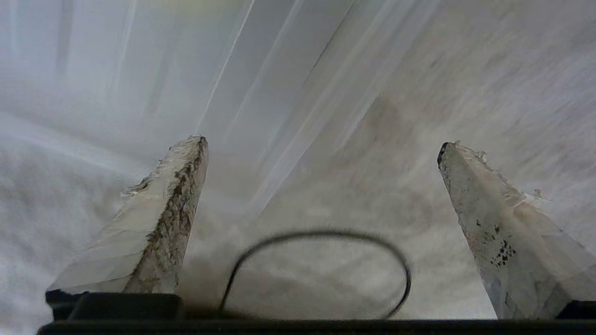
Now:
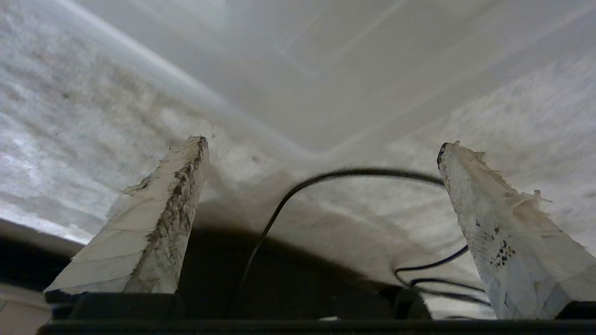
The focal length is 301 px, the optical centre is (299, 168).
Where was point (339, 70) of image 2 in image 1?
[246, 157]
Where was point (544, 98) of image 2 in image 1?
[403, 161]
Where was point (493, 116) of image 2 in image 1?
[375, 178]
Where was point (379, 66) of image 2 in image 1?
[276, 151]
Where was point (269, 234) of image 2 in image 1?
[229, 307]
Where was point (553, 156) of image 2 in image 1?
[435, 203]
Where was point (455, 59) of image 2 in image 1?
[328, 141]
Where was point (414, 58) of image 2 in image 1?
[299, 143]
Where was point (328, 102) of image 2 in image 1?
[246, 181]
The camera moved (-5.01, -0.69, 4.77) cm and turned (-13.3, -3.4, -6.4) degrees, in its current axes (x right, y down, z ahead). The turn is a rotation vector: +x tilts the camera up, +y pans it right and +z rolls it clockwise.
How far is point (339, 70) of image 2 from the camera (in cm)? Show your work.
In image 1: (246, 157)
Lens distortion: small
Without the rotation = (246, 157) rotated by (13.3, 3.4, 6.4) degrees = (268, 81)
Shift in x = 268 - 339 = -71 px
Pixels from centre = 268 - 299 = -31 px
Depth = (focal length * move right - pixels from centre * move ahead) / shift = (301 * (-5.01) - (-31) * 4.77) / (-71) = (-1508.01 - (-147.87)) / (-71) = -1360.14 / (-71) = 19.2 cm
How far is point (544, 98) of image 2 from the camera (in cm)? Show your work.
In image 1: (403, 161)
Lens distortion: small
Without the rotation = (403, 161) rotated by (13.3, 3.4, 6.4) degrees = (431, 102)
Shift in x = 431 - 544 = -113 px
Pixels from centre = 431 - 299 = 132 px
Depth = (focal length * move right - pixels from centre * move ahead) / shift = (301 * (-5.01) - 132 * 4.77) / (-113) = (-1508.01 - 629.64) / (-113) = -2137.65 / (-113) = 18.9 cm
